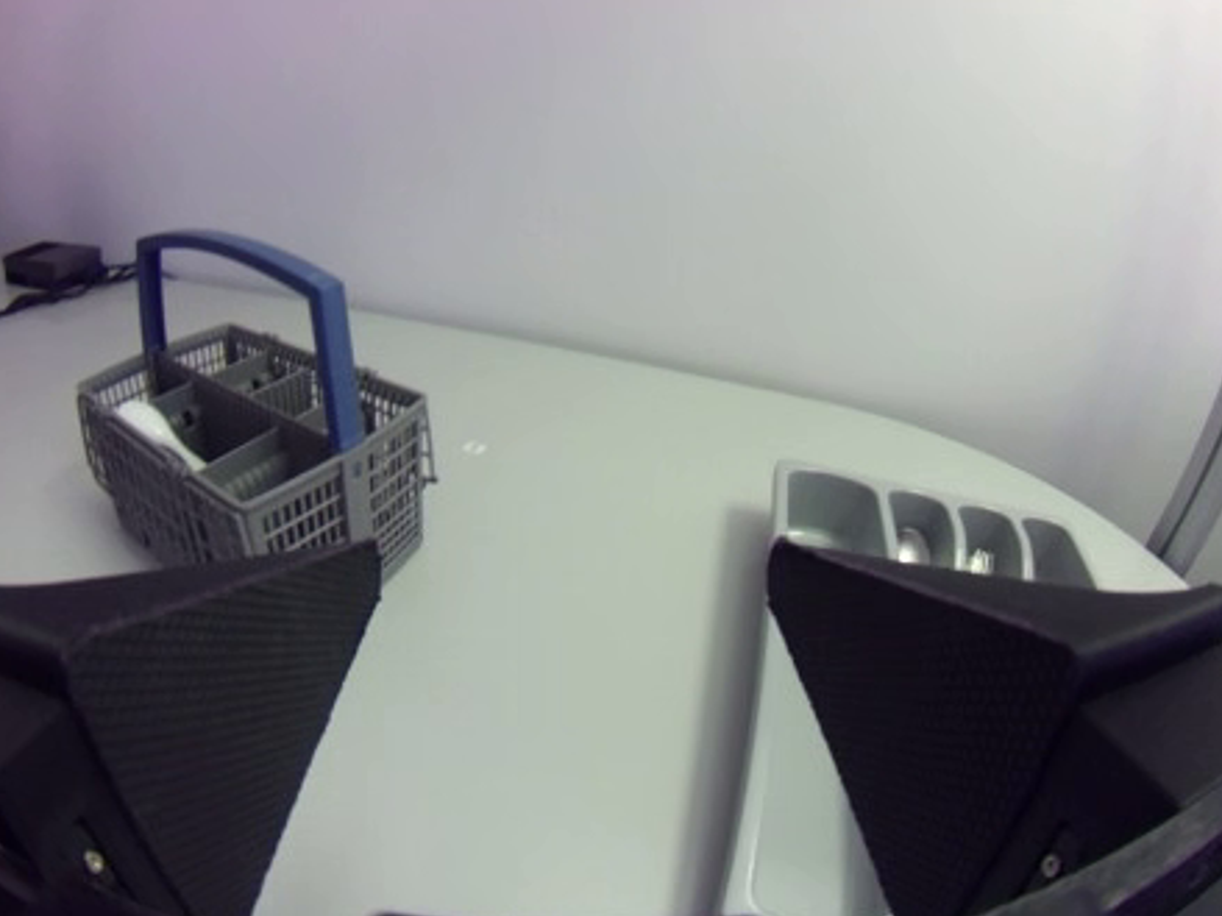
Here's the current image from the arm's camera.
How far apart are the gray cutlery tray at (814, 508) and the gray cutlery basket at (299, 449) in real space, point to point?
Estimated: 0.379 meters.
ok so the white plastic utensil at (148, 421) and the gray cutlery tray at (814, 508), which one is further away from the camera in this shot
The gray cutlery tray, by depth.
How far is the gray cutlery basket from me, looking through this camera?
The gray cutlery basket sits about 0.340 meters away.
